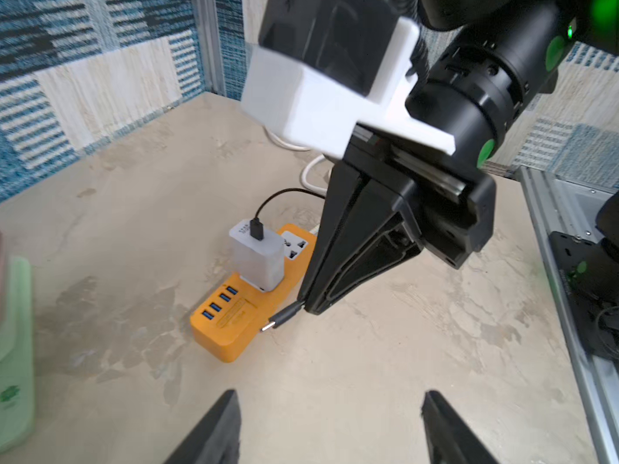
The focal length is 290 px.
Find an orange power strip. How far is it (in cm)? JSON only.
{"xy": [236, 309], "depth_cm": 27.6}
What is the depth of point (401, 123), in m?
0.11
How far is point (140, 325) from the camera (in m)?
0.29
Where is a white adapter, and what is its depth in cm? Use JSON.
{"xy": [257, 255], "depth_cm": 26.9}
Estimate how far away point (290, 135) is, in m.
0.09
